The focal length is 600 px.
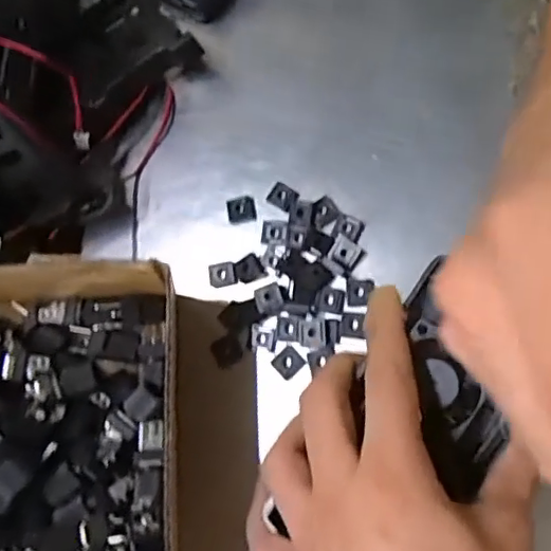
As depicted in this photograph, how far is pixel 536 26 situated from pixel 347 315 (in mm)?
188

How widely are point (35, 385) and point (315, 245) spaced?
141 mm

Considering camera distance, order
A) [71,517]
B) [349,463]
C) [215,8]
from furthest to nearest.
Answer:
[215,8] → [71,517] → [349,463]

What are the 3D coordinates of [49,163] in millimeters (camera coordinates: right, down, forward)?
(-117, -60, 331)

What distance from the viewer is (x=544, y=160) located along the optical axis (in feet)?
0.456

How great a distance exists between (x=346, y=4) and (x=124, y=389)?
24.8cm

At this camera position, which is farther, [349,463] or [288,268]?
[288,268]

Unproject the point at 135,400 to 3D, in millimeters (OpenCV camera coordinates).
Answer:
(-60, 54, 281)

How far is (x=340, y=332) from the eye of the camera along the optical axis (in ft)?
0.968

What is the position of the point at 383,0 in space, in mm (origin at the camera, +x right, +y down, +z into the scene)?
(64, -163, 338)

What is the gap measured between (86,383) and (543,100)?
225 millimetres

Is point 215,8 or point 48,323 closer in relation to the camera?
point 48,323

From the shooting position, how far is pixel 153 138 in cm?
34.9

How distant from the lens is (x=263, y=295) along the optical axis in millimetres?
301

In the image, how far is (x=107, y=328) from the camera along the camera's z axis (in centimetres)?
29.6

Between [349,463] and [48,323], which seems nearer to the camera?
[349,463]

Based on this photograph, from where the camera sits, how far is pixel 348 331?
0.964 ft

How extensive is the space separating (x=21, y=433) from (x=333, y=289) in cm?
15.1

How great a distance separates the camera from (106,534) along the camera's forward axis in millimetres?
269

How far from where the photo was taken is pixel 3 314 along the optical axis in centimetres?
31.3

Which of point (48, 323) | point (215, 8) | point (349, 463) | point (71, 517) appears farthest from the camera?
point (215, 8)

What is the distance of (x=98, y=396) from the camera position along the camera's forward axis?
0.964ft

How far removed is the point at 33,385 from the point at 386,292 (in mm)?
160
